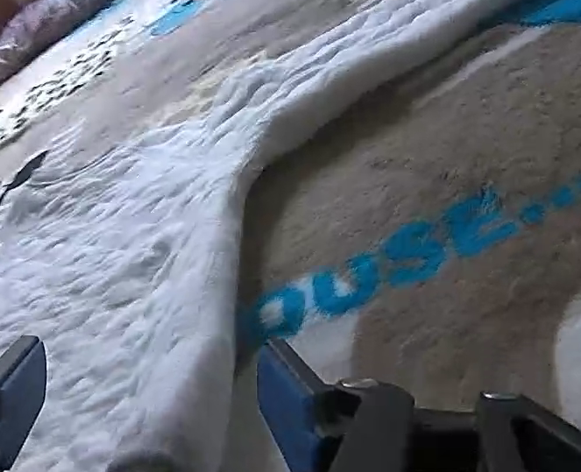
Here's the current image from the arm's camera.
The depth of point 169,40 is sixty-eight centimetres.
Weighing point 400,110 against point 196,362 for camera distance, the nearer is point 196,362.
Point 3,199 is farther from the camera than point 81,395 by thirty-three centimetres.
